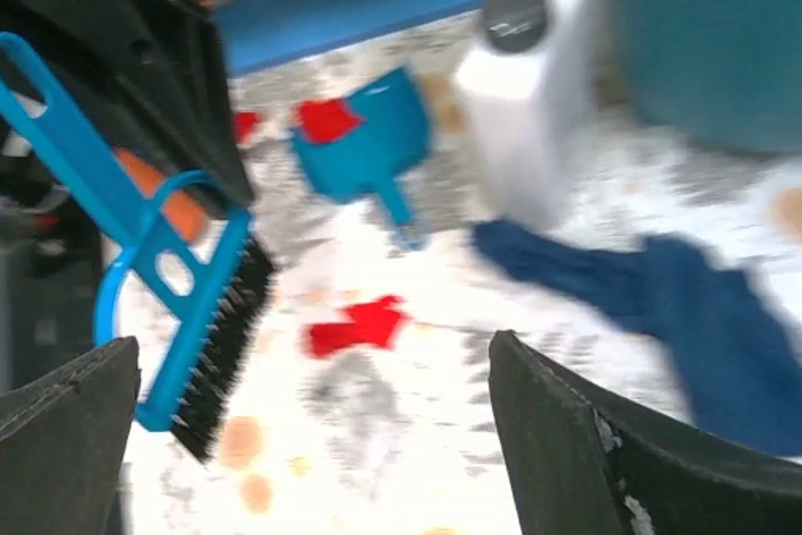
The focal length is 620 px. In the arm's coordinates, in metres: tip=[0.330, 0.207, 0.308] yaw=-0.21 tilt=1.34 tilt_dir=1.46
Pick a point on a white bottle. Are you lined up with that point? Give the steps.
White bottle: pixel (521, 78)
Where the gripper would land, going straight down: (497, 488)
Gap right in the picture: about 0.057 m
Gap up in the picture: about 0.175 m
Picture right, in the arm's axes = (cos(yaw), sin(yaw)) = (cos(-0.21), sin(-0.21)) = (0.978, -0.208)
Picture up, in the arm's axes = (-sin(yaw), cos(yaw)) = (0.208, 0.978)
Move = gap right * picture right + gap up * picture up = 0.057 * (0.978, -0.208) + 0.175 * (0.208, 0.978) = (0.092, 0.159) m
New position = tip + move = (0.330, 0.207) + (0.092, 0.159) = (0.422, 0.366) m
Length of the move = sqrt(0.092^2 + 0.159^2) = 0.184 m
Lined up (within 0.02 m)? 0.184 >= 0.02, so no
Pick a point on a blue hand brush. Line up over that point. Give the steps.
Blue hand brush: pixel (190, 387)
Where the gripper would land, going straight down: (497, 488)
Gap right in the picture: about -0.078 m
Gap up in the picture: about 0.015 m
Picture right, in the arm's axes = (cos(yaw), sin(yaw)) = (cos(-0.21), sin(-0.21)) = (0.978, -0.208)
Picture up, in the arm's axes = (-sin(yaw), cos(yaw)) = (0.208, 0.978)
Move = gap right * picture right + gap up * picture up = -0.078 * (0.978, -0.208) + 0.015 * (0.208, 0.978) = (-0.073, 0.031) m
New position = tip + move = (0.330, 0.207) + (-0.073, 0.031) = (0.257, 0.238) m
Length of the move = sqrt((-0.073)^2 + 0.031^2) = 0.079 m
Lined up before moving (within 0.02 m)? 0.079 >= 0.02, so no
